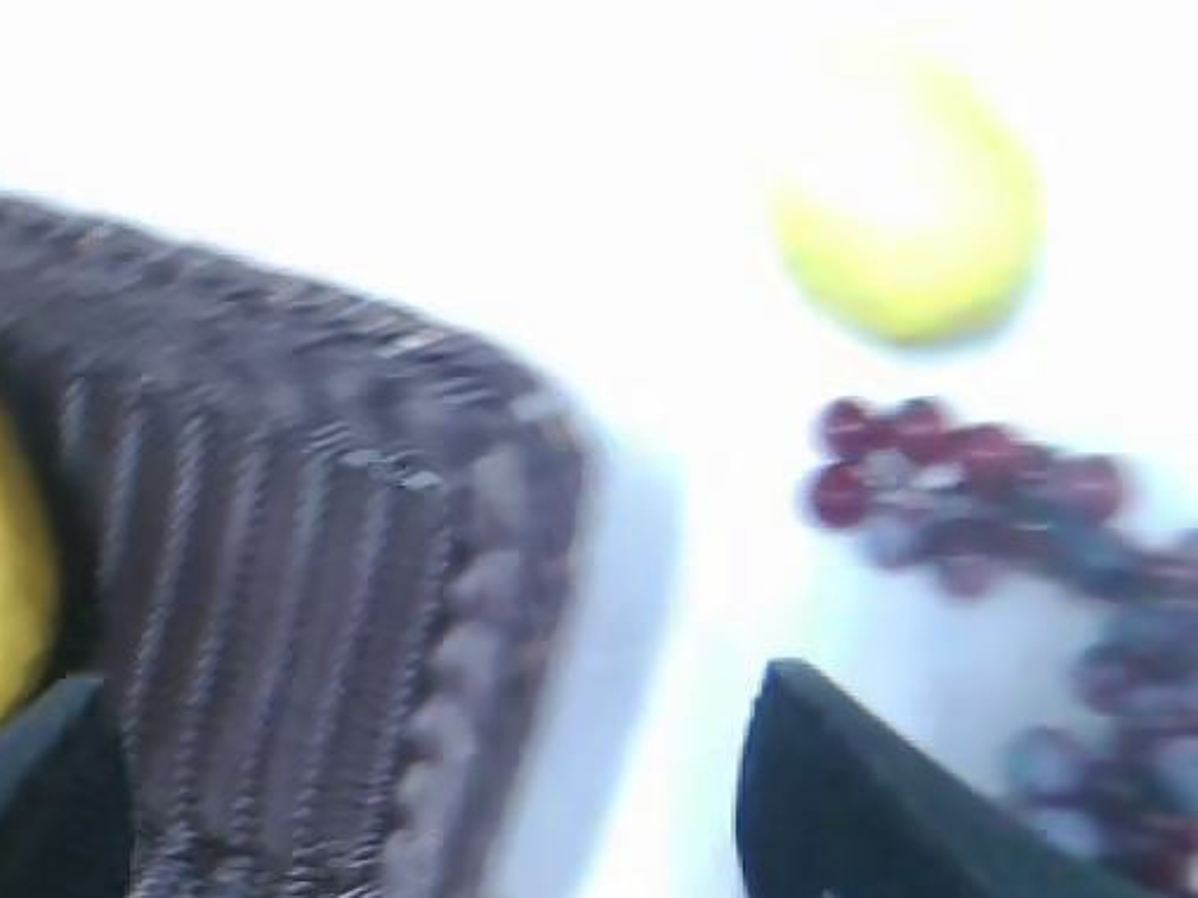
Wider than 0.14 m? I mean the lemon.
no

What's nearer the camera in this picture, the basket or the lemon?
the lemon

